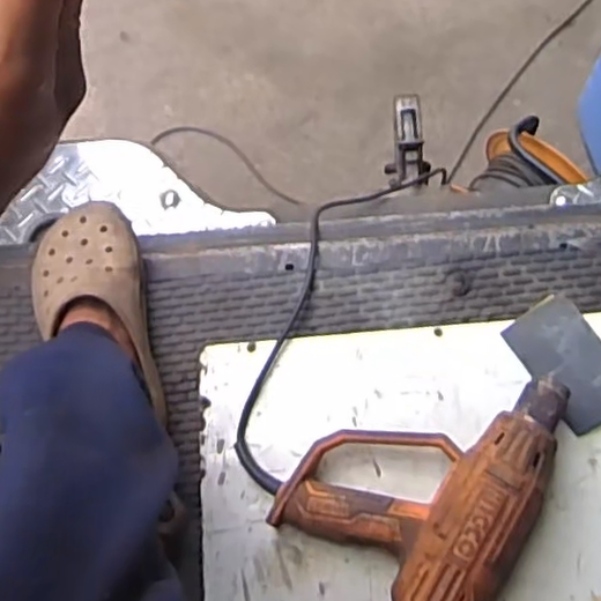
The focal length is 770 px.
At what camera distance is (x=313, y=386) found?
74.0 centimetres

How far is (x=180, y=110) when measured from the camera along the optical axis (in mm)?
1888

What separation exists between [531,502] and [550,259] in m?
0.248

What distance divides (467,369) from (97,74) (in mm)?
1570

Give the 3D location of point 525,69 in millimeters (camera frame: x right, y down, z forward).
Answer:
(552, -565, 1829)

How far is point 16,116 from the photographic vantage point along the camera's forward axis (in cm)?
25.5

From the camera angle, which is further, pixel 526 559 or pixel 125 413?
pixel 526 559

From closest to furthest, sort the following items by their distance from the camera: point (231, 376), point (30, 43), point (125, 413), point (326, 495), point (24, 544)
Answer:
point (30, 43) → point (24, 544) → point (125, 413) → point (326, 495) → point (231, 376)

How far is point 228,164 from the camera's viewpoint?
179.7cm

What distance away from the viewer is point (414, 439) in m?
0.682

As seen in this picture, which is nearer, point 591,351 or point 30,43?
point 30,43

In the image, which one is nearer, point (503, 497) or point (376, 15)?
point (503, 497)

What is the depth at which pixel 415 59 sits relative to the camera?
6.056 feet

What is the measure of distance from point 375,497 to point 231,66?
1.485m

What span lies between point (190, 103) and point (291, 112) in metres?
0.259

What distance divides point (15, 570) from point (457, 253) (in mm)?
503

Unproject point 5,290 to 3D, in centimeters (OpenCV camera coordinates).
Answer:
(-30.2, -1.1, 80.1)

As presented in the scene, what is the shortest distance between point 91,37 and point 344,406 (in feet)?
5.237

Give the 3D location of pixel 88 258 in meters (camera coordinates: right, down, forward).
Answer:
(-0.202, -0.041, 0.740)

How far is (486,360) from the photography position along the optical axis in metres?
0.727

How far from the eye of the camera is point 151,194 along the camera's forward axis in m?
0.971

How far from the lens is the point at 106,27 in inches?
78.83

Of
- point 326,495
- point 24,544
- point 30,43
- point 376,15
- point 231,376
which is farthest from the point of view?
point 376,15
